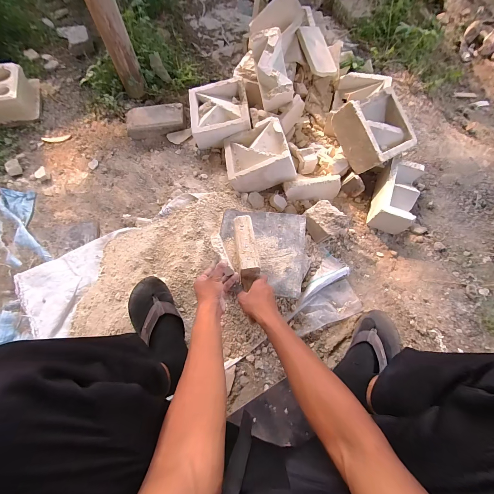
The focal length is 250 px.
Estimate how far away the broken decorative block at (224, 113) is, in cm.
90.8
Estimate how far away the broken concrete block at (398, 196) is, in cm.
77.8
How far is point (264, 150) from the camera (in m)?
0.793
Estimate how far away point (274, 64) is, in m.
0.789
